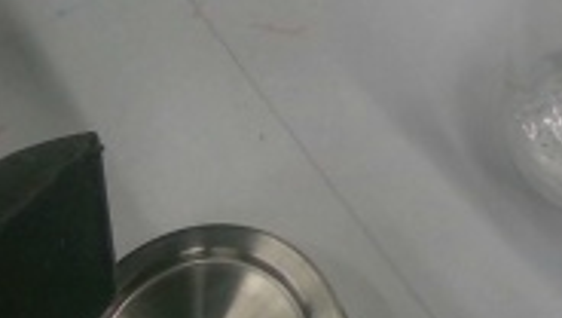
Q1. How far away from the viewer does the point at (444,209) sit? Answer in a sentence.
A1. The depth of the point at (444,209) is 7.5 inches.

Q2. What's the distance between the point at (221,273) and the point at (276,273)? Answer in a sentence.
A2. The segment joining the point at (221,273) and the point at (276,273) has a length of 0.5 inches.

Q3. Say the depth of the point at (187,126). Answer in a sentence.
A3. Looking through the camera, the point at (187,126) is about 8.7 inches away.

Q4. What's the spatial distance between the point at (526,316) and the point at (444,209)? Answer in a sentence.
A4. Going straight from the point at (526,316) to the point at (444,209) covers 1.5 inches.

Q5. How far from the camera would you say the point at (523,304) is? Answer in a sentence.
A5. In camera coordinates, the point at (523,304) has a depth of 6.7 inches.

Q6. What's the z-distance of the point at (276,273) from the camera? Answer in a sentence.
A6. From where the picture was taken, the point at (276,273) is about 6.7 inches away.

